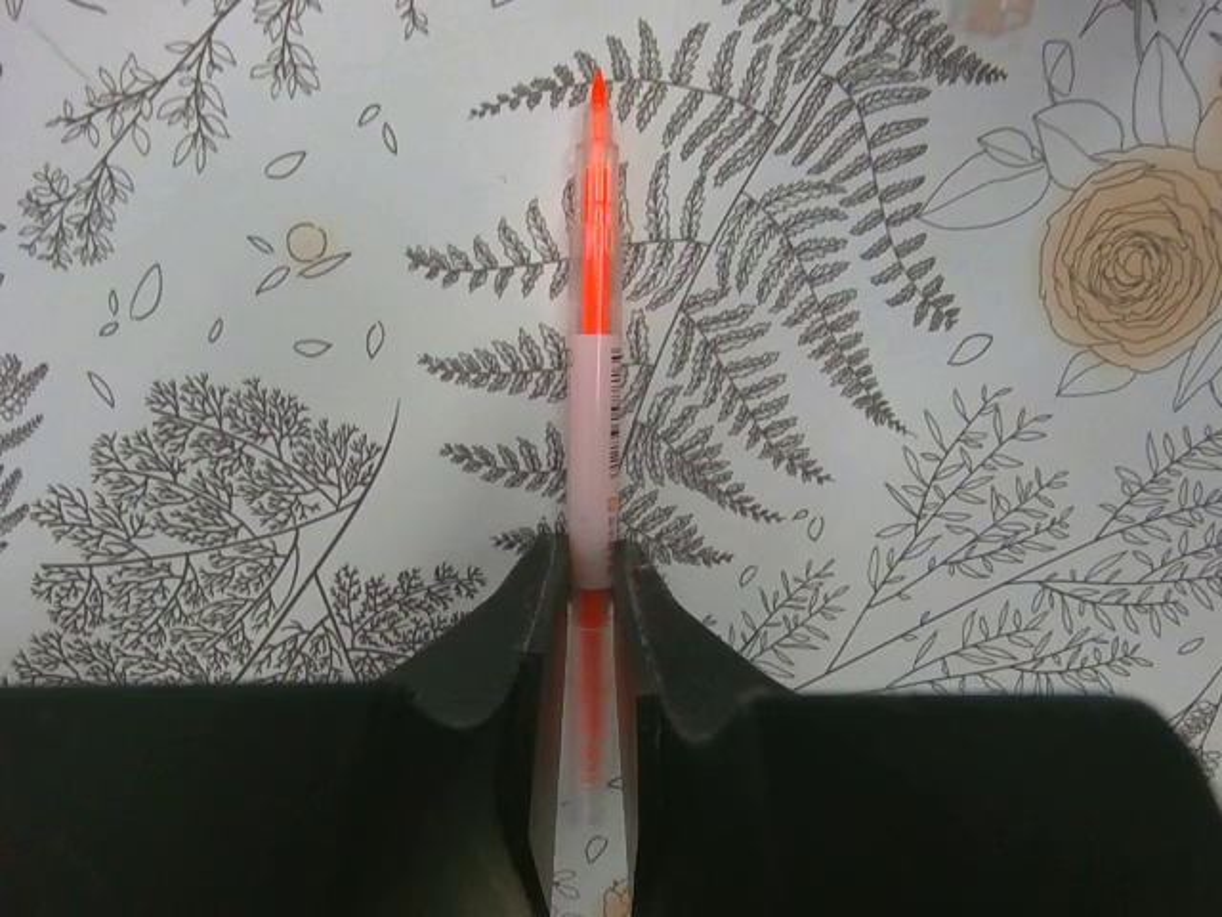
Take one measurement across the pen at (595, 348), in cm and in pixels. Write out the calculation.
Real span ≈ 14.3 cm
Endpoints: (587, 786), (601, 75)
Span in the image = √((601 - 587)² + (786 - 75)²) = 711 px
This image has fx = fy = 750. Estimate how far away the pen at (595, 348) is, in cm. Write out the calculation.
Depth = focal length × real span / span in the image = 750 × 14.3 / 711 = 15.1 cm
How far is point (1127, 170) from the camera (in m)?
0.141
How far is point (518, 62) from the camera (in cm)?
13.4
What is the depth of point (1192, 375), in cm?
14.9
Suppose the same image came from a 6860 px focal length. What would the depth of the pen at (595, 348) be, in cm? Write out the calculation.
Depth = focal length × real span / span in the image = 6860 × 14.3 / 711 = 138.0 cm
